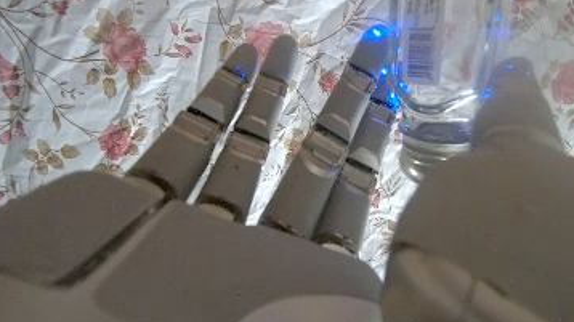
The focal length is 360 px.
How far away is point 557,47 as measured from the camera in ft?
2.033

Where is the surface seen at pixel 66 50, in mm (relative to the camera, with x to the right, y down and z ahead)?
(-295, -140, 513)

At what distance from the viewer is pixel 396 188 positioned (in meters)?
0.663

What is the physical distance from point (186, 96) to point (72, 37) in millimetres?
159

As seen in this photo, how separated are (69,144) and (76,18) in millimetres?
165

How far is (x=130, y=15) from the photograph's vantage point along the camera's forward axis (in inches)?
20.11

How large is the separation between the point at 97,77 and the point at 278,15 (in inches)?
10.64

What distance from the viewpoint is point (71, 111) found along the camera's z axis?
538 millimetres

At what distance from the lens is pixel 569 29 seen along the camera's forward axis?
2.069ft

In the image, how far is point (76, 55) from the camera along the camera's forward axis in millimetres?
516

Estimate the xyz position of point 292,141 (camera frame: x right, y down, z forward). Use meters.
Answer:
(0.013, -0.032, 0.614)

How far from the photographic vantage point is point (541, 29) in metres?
0.609

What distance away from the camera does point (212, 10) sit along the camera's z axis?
52.6 centimetres

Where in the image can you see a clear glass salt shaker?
(454, 18)

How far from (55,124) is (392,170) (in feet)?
1.764
